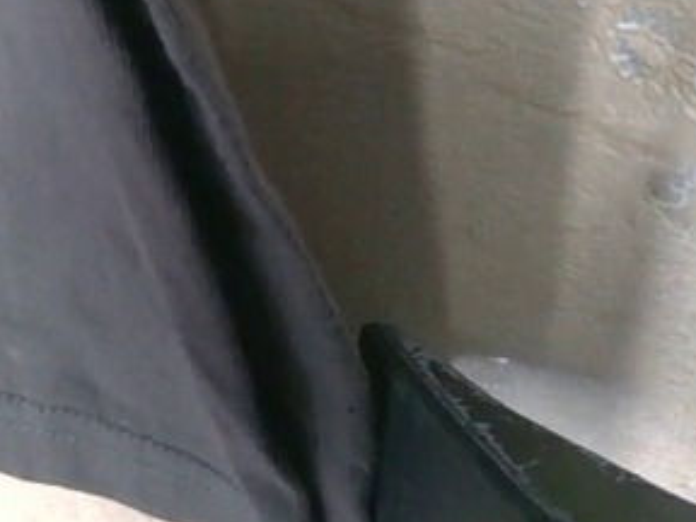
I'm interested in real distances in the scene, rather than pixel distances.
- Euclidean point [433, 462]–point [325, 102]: 59 millimeters
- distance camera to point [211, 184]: 150 millimeters
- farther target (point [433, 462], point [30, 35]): point [30, 35]
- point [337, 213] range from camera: 154 millimeters
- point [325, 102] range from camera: 147 millimeters
